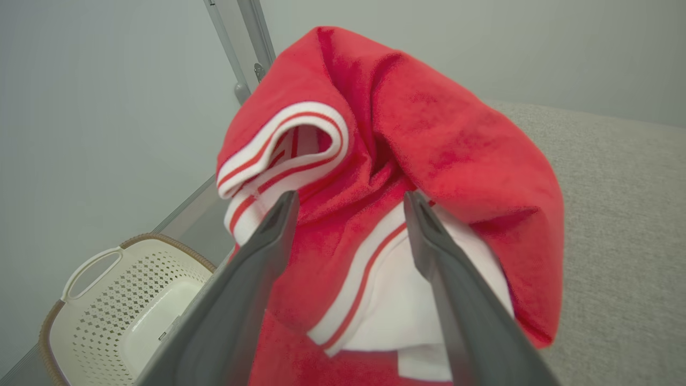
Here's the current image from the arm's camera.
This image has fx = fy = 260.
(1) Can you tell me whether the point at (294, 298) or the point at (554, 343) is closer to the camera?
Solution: The point at (294, 298).
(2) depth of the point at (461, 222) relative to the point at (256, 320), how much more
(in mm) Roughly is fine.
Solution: 47 mm.
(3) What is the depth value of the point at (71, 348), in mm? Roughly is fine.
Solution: 381 mm.
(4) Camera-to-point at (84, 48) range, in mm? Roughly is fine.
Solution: 413 mm.
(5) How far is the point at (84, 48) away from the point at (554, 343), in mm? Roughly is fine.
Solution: 689 mm.
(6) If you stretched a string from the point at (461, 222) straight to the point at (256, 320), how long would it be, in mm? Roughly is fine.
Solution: 91 mm.
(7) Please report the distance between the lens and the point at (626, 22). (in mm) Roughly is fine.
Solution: 378 mm.
